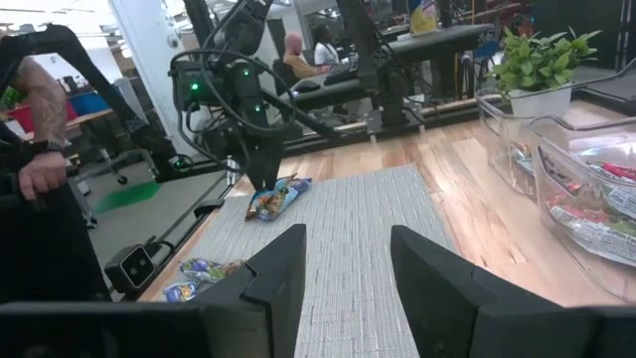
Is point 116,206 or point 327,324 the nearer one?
point 327,324

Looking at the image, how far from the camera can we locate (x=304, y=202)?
0.53 m

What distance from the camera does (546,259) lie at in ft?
0.99

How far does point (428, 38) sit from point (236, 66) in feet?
3.12

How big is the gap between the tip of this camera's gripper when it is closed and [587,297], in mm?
262

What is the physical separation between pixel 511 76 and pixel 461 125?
15.4 centimetres

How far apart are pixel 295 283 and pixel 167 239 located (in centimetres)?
51.9

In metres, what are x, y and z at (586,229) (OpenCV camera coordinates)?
(0.245, 0.045, 0.293)

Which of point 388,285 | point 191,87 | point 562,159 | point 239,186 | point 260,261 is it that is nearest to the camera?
point 260,261

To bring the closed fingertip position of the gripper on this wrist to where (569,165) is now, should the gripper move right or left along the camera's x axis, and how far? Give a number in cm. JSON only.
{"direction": "right", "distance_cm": 19.4}

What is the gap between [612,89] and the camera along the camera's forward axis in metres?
0.60

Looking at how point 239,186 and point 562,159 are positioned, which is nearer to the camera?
point 562,159

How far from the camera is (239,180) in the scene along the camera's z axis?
2.374 ft

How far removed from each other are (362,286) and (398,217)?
12.9 centimetres

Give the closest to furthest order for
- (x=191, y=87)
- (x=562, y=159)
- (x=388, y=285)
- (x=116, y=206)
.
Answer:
(x=562, y=159) < (x=388, y=285) < (x=191, y=87) < (x=116, y=206)

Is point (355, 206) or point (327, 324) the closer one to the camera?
point (327, 324)

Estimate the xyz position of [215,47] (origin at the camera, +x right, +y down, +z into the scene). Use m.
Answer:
(-0.159, -0.203, 0.490)

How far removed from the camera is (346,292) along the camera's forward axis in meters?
0.32

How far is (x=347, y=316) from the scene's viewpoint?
29.5 cm

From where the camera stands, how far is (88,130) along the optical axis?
3.55 m

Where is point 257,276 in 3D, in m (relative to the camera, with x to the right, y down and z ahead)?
(-0.013, 0.020, 0.068)

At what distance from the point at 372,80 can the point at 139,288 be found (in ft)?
1.82

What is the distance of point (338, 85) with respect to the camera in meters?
1.19

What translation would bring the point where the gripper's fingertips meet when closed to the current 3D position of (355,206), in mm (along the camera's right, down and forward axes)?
(43, 20, 369)

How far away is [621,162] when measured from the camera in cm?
32.6

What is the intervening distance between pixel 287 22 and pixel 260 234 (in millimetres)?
3368

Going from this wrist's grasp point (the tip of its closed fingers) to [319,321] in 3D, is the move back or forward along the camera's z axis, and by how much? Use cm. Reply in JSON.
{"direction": "forward", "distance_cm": 18.8}
